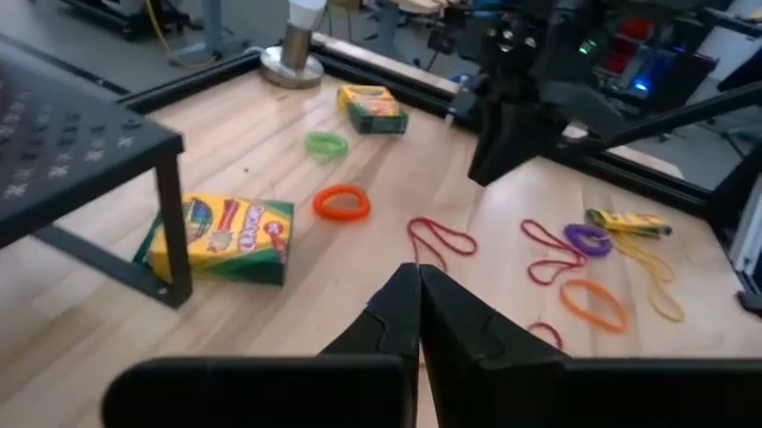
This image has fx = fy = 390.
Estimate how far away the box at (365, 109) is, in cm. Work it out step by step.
True span ≈ 8.6 cm
Opposite edges: (342, 109), (403, 109)
Apparent span = 403 - 342 = 61 px
Distance = focal length × true span / apparent span = 390 × 8.6 / 61 = 55.0 cm
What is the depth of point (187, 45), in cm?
255.0
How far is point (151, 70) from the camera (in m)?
2.207
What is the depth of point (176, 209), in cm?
22.3
